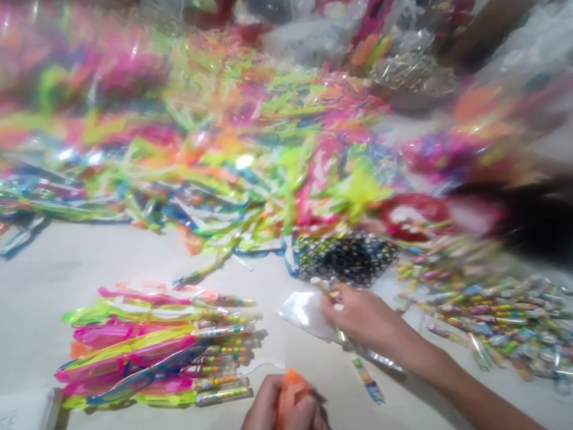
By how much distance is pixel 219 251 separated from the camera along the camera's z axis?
15.63 inches

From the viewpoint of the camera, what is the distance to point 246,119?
2.440 ft

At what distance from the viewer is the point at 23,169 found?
422 mm

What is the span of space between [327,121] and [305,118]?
62 mm

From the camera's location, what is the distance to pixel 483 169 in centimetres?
66.3

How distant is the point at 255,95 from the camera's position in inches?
36.81

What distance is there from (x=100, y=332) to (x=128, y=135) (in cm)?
54.2

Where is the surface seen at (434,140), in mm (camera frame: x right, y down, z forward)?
(380, -250, 700)

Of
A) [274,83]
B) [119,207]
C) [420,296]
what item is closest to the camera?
[420,296]

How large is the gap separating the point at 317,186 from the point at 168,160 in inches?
12.60

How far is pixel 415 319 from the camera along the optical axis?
365mm

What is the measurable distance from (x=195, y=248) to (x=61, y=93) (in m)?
0.65

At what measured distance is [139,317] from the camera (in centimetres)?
27.6

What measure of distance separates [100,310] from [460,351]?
496 mm

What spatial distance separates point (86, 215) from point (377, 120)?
78.7 centimetres

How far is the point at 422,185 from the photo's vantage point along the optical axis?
0.66m

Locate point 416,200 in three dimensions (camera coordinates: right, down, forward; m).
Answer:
(0.287, -0.040, 0.580)

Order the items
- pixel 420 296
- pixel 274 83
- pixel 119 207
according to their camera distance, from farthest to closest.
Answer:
pixel 274 83, pixel 119 207, pixel 420 296

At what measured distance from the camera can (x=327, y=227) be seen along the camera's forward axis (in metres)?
0.47

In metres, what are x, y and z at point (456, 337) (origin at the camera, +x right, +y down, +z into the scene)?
(0.251, 0.241, 0.354)

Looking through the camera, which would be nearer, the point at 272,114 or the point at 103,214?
the point at 103,214

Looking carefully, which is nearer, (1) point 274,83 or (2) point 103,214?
(2) point 103,214

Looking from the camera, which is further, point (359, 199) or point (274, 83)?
point (274, 83)
